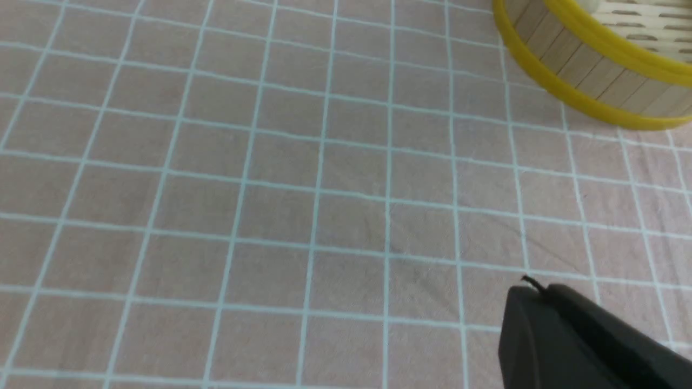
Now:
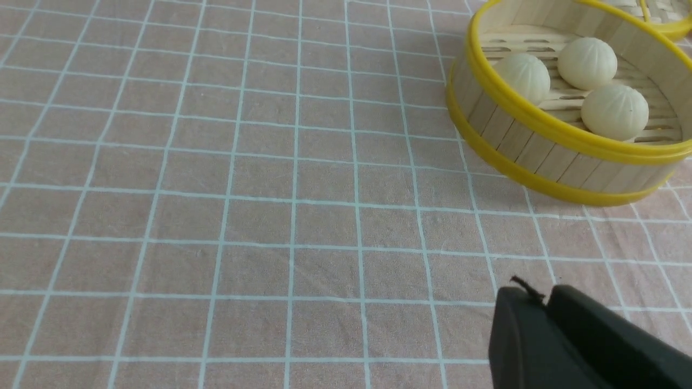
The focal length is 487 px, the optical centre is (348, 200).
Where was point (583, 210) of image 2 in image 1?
[617, 132]
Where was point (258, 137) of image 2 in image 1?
[294, 25]
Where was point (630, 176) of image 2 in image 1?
[674, 101]
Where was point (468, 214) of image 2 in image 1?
[501, 125]
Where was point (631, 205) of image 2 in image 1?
[667, 132]
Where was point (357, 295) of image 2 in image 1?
[383, 194]
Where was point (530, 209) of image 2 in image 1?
[564, 126]
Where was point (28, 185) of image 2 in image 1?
[64, 54]
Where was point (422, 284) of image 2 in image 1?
[448, 189]
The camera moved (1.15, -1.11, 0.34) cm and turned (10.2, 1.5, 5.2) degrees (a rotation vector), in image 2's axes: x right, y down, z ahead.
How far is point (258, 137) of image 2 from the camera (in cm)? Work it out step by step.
Match in image 1: (294, 25)
Lens distortion: small
With the camera's turn undone = (294, 25) rotated by (-10.2, -1.5, -5.2) degrees = (273, 123)
Shift in x = 273 − 258 = 15 px
Pixels from centre = 273 − 348 = -75 px
Depth = (focal length × move right − pixels from centre × move ahead) / shift = (487 × 1.15 − (-75) × 0.34) / 15 = (560.05 − (-25.5)) / 15 = 585.55 / 15 = 39.0 cm
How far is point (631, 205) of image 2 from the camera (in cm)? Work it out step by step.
Match in image 1: (667, 132)
Lens distortion: small
With the camera's turn undone = (667, 132) rotated by (-10.2, -1.5, -5.2) degrees = (642, 192)
Shift in y = 192 − 205 = -13 px
Pixels from centre = 192 − 200 = -8 px
Depth = (focal length × move down − pixels from centre × move ahead) / shift = (487 × (-1.11) − (-8) × 0.34) / (-13) = (-540.57 − (-2.72)) / (-13) = -537.85 / (-13) = 41.4 cm
